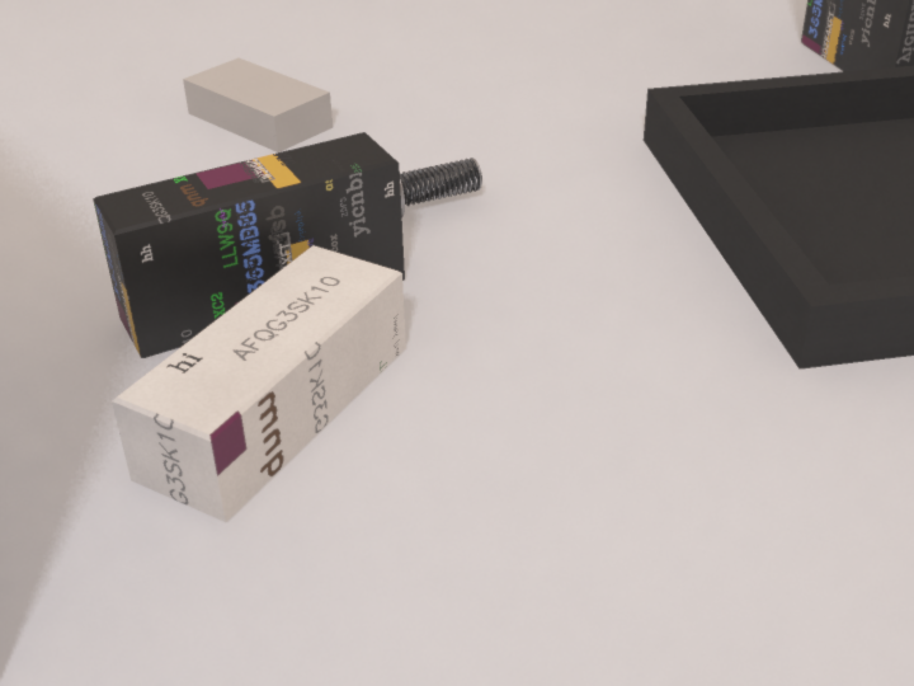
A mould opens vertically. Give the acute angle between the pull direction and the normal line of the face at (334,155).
0 degrees.
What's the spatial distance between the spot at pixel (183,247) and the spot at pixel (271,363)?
0.05 m.
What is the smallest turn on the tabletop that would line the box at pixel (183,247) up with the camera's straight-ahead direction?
62 degrees.
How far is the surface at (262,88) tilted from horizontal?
0 degrees.
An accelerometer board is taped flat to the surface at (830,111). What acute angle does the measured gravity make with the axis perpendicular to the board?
90 degrees.
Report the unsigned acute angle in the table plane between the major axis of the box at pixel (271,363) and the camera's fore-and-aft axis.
31 degrees.
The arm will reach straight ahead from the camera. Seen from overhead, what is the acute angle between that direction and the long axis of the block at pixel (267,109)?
48 degrees.
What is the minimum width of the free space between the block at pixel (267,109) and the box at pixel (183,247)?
0.07 m.
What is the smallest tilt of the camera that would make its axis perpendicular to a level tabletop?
54 degrees.
